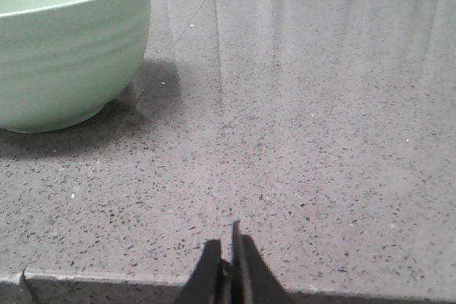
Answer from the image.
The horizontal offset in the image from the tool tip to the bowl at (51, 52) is 10.3 cm left.
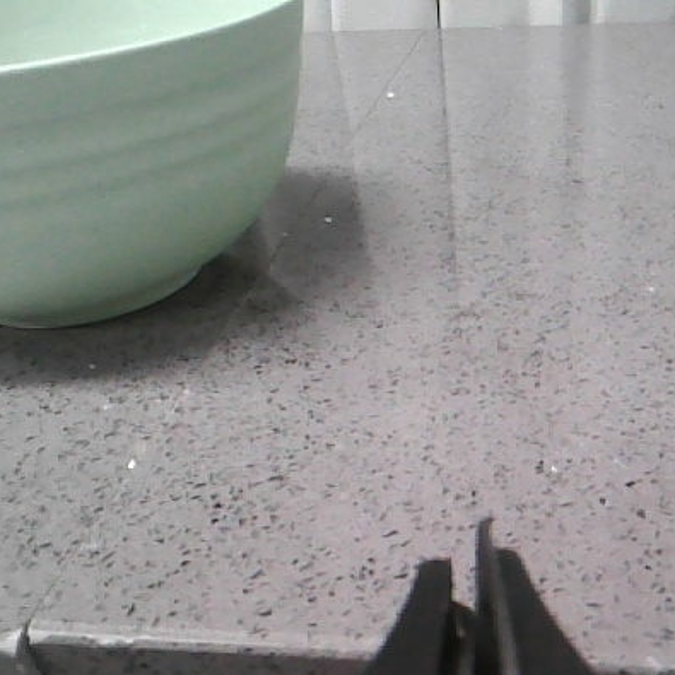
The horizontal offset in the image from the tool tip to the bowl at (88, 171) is 10.4 cm left.
